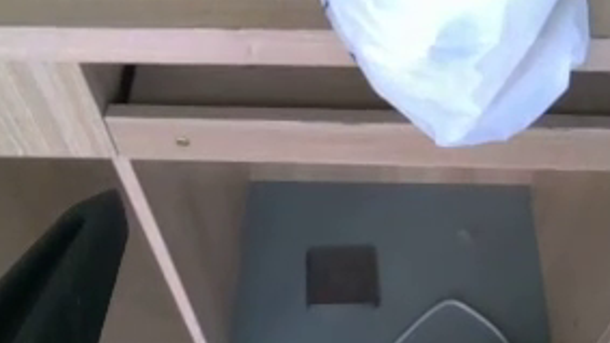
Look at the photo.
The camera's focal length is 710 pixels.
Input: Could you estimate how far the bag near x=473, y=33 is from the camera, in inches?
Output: 13.3 inches
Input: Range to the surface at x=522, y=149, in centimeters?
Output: 53.9 centimeters
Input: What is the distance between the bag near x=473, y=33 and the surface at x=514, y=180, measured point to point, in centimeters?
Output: 90.9 centimeters
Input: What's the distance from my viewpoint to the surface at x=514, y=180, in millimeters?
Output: 1199 millimeters
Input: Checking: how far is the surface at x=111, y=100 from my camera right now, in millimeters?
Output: 556 millimeters
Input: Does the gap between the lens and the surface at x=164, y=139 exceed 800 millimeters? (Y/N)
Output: N
